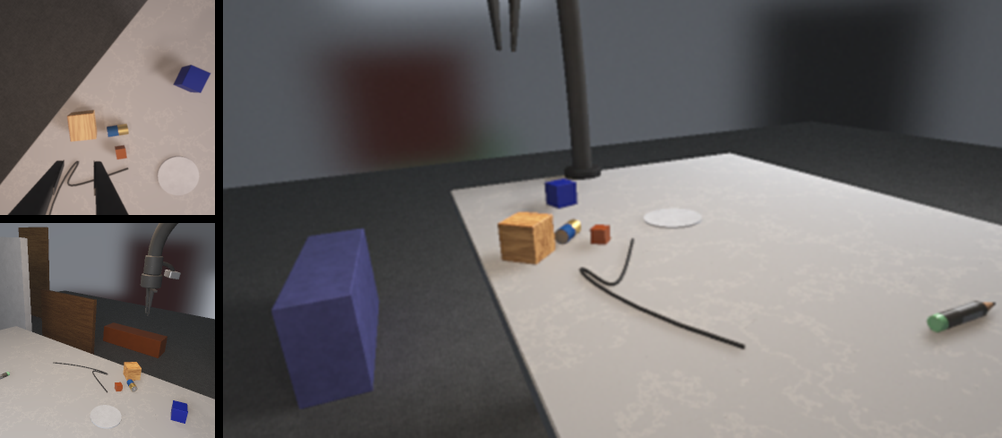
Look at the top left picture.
Relative to the jaws, the side-to-side position of the coaster is 23 cm to the right.
The coaster sits 43 cm from the camera.
With respect to the fingers, the battery is located on the right.
In camera coordinates, the battery has a depth of 41 cm.
To bring the jaws onto the coaster vertically in the wrist view, the gripper should travel 16 cm down.
